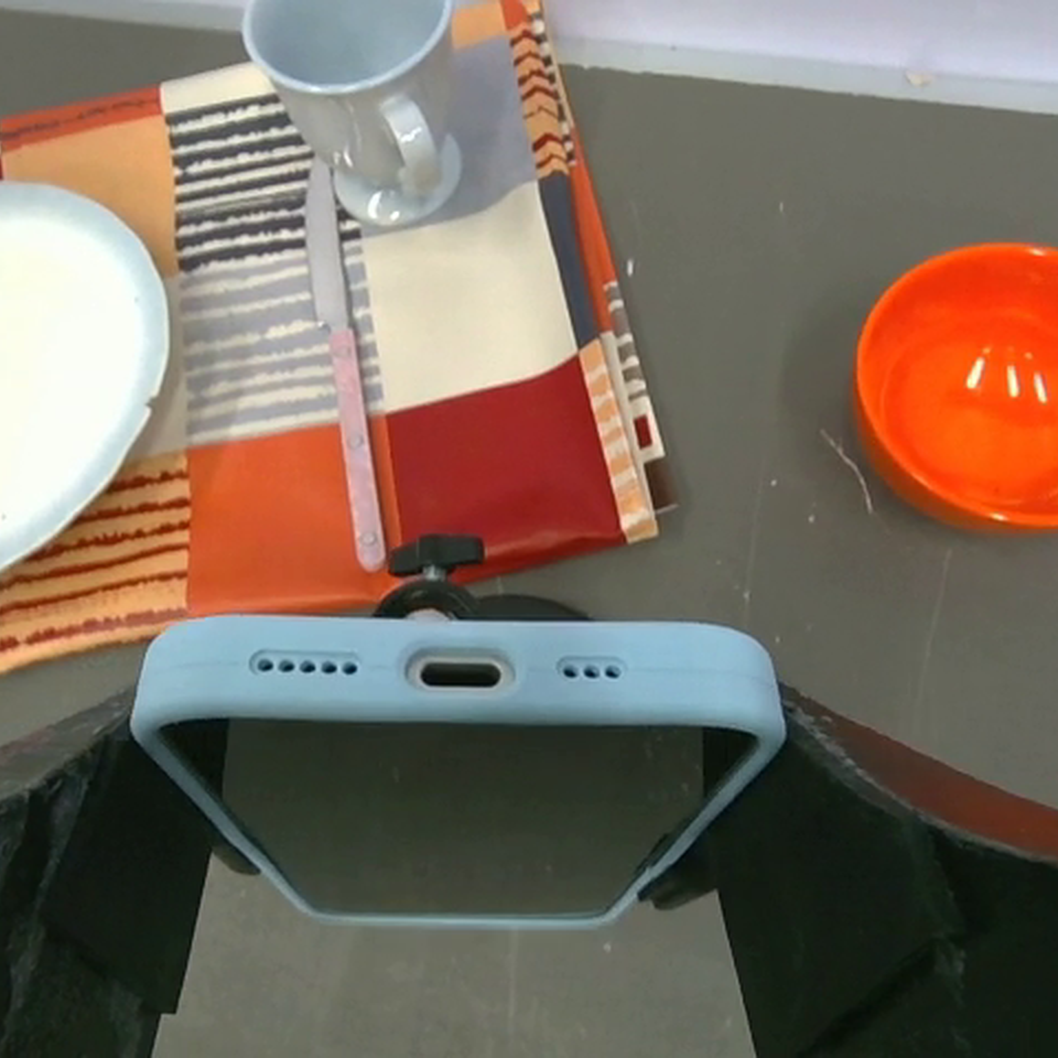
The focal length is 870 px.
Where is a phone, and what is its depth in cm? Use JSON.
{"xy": [430, 772], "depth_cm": 10.9}
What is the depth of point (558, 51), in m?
0.458
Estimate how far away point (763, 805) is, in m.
0.108
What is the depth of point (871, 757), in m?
0.093
